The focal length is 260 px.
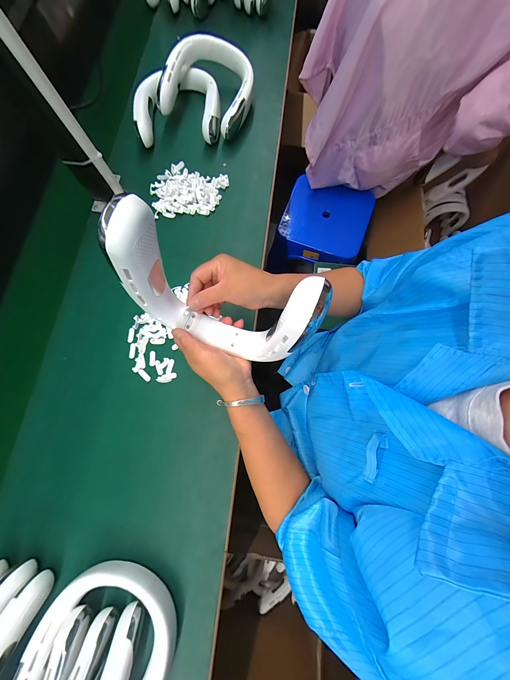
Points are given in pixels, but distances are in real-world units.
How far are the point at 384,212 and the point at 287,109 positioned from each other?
63.3cm

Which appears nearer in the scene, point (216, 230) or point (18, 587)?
point (18, 587)

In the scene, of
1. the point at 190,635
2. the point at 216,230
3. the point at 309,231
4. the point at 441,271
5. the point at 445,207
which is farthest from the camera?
the point at 445,207

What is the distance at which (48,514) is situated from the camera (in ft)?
1.37

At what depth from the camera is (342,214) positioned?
2.994 ft

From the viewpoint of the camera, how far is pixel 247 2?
66.8 centimetres

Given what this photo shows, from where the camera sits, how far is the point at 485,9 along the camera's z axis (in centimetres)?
50.9

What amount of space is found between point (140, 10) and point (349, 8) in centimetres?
57.4

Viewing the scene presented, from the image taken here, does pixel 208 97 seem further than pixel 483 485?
Yes

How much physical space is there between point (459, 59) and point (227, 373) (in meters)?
0.85

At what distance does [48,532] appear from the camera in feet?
1.35

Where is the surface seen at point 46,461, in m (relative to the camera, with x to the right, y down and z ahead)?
(-0.348, 0.204, 0.427)

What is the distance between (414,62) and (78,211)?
805 millimetres

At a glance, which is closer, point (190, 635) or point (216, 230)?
point (190, 635)

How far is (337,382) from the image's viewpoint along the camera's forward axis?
0.30 metres

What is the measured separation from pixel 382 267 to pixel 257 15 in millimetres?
830

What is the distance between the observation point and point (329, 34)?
627mm

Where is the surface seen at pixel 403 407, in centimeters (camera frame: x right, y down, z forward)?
(11.9, 5.4, 20.5)

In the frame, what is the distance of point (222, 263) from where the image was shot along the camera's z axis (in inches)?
13.31

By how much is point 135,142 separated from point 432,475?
810 mm

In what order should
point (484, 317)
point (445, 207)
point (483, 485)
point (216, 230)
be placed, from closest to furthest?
point (483, 485) → point (484, 317) → point (216, 230) → point (445, 207)

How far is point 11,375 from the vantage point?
57.7 centimetres

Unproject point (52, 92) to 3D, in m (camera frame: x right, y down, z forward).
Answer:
(-0.304, -0.371, 0.382)
